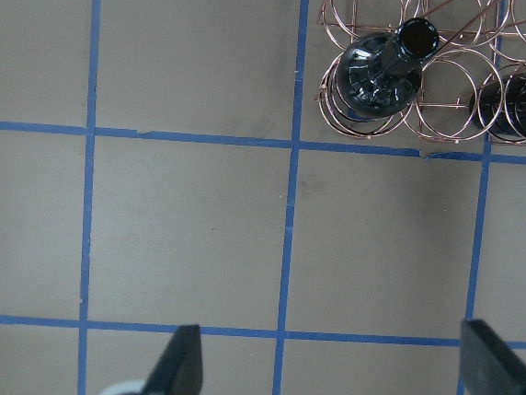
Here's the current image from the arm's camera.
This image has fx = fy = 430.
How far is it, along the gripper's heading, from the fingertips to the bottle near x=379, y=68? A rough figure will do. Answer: Approximately 0.18 meters.
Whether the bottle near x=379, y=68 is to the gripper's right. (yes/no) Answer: Yes.
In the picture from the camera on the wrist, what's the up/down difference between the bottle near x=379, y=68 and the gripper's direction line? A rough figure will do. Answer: Up by 0.12 meters.
